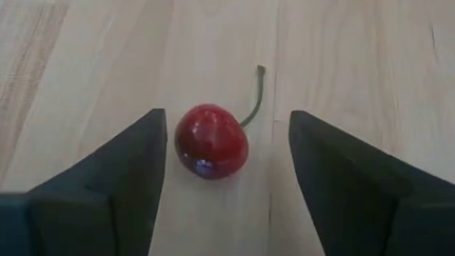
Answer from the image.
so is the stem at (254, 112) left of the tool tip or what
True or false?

false

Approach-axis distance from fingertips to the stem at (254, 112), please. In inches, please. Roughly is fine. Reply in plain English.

Measured along the approach axis, the fingertips are short of the stem at (254, 112) by 1 in.

